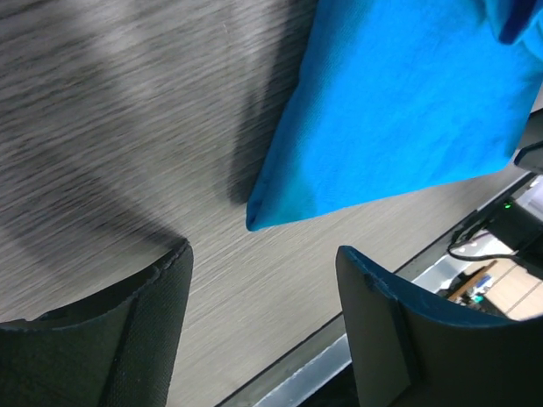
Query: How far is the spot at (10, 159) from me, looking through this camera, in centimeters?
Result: 8.3 centimeters
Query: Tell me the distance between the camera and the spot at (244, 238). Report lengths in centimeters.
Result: 17.3 centimeters
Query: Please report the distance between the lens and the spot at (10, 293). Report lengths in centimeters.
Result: 11.1 centimeters
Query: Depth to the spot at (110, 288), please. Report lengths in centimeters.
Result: 9.3 centimeters
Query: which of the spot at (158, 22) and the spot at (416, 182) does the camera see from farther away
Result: The spot at (416, 182)
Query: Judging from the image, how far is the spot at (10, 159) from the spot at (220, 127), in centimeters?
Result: 5.8 centimeters
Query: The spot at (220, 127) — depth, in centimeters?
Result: 11.6 centimeters
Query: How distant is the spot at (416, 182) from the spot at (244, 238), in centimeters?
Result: 10.5 centimeters
